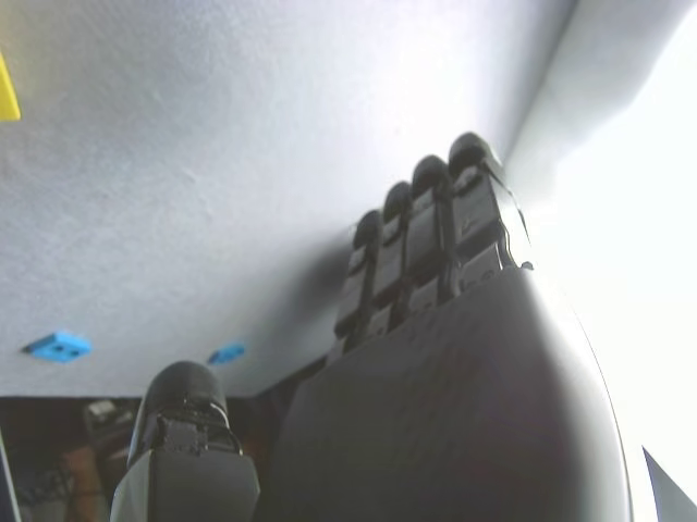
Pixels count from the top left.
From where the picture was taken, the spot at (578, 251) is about 49.6 centimetres away.
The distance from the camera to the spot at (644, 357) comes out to 52.0 centimetres.
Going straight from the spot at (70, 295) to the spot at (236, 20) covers 22.6 centimetres.
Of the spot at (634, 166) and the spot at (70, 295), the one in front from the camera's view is the spot at (70, 295).
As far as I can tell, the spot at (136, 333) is 35.3 centimetres from the camera.
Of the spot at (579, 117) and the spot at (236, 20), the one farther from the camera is the spot at (579, 117).
